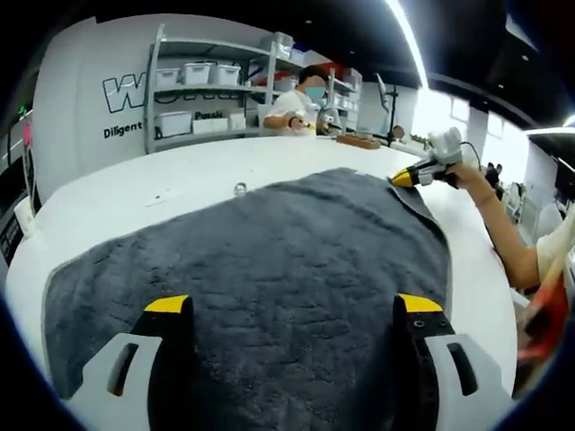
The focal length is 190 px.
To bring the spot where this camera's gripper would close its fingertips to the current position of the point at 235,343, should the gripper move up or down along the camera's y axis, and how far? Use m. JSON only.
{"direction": "down", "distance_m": 0.036}

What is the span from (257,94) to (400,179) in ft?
9.637

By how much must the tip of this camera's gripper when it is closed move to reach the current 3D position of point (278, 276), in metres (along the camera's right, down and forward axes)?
(-0.009, 0.004, 0.042)

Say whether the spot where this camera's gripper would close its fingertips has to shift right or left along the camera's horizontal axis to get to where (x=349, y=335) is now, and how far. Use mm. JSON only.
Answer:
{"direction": "right", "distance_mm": 46}

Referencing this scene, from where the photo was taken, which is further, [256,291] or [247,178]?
[247,178]

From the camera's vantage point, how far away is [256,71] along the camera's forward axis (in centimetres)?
239.3

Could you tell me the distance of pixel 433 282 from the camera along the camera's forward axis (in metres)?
0.159

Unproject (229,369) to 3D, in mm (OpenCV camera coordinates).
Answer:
(-39, 96, 86)

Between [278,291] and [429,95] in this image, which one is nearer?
[278,291]

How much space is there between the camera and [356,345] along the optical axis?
0.108 metres

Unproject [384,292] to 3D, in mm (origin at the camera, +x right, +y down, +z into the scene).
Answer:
(86, 72, 152)

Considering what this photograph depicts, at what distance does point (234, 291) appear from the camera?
145 millimetres

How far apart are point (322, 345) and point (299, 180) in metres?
0.339

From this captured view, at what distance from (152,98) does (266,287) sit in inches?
78.00

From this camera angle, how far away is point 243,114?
7.472 ft

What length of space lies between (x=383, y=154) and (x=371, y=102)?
4.809 meters

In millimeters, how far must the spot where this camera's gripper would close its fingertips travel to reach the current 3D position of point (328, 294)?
46

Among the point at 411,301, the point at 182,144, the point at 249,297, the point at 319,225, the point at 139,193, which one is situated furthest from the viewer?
the point at 182,144

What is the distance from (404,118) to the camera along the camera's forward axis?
4.172 m

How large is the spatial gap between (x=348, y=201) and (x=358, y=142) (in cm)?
101.4

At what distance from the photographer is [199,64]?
1.303 m

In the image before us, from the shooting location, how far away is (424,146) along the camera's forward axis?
2.584 metres

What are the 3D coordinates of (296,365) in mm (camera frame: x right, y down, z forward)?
(4, 96, 95)

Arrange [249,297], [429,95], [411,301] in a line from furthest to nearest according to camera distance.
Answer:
[429,95]
[249,297]
[411,301]

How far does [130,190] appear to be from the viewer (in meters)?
0.312

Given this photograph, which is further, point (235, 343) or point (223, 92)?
point (223, 92)

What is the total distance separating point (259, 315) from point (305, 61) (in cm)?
438.1
